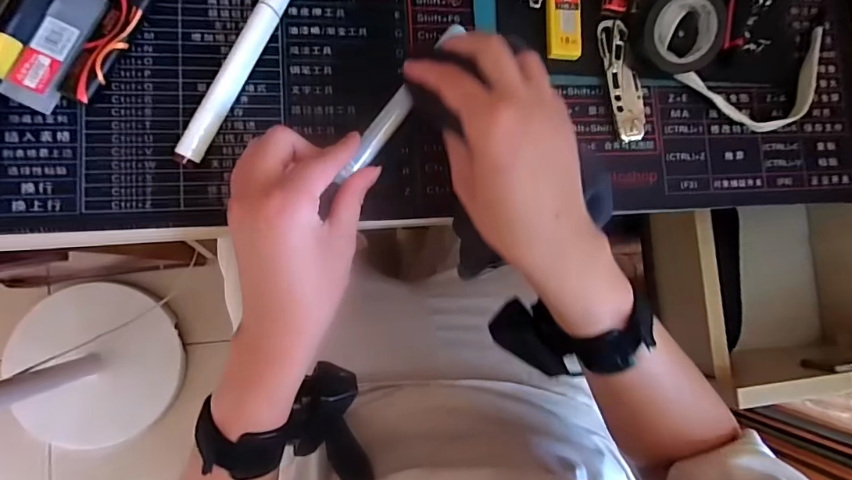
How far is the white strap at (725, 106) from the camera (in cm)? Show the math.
Edge pixels: (673, 77), (823, 26)
Actual size ~ 12.2 cm
Size in pixels = sqrt((823 - 673)**2 + (77 - 26)**2) = 158 px
Focal length ~ 440 px
Distance from the camera = focal length * actual size / size in pixels = 440 * 12.2 / 158 = 34.0 cm
